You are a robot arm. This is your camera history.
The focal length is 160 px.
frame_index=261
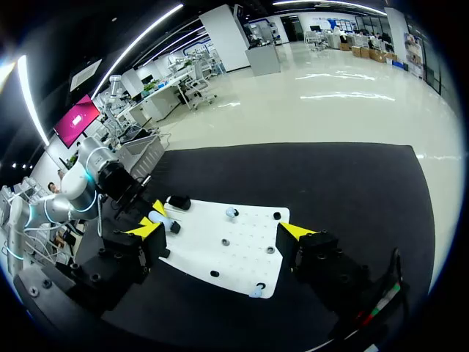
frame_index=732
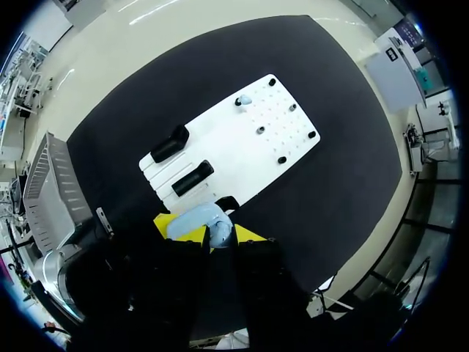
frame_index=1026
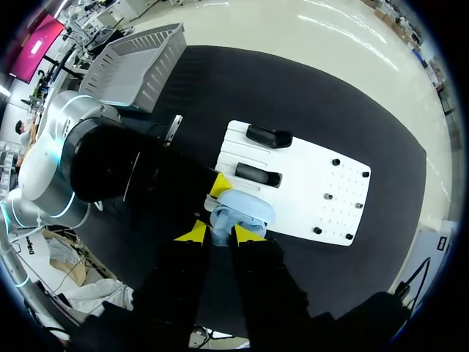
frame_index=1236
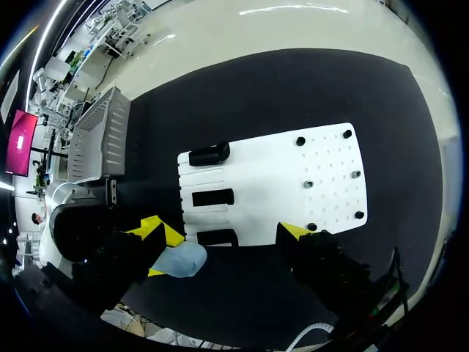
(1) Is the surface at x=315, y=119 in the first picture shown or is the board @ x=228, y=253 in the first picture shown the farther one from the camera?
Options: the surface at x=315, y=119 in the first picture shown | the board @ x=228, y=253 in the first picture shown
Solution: the surface at x=315, y=119 in the first picture shown
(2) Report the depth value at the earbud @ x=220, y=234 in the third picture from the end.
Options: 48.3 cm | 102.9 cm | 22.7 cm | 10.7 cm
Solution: 10.7 cm
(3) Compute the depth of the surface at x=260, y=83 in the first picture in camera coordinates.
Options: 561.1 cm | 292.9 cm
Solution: 292.9 cm
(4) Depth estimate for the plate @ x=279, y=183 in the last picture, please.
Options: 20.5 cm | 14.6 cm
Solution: 20.5 cm
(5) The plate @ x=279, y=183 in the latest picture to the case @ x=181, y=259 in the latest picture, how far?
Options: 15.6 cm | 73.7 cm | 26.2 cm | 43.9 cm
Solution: 15.6 cm
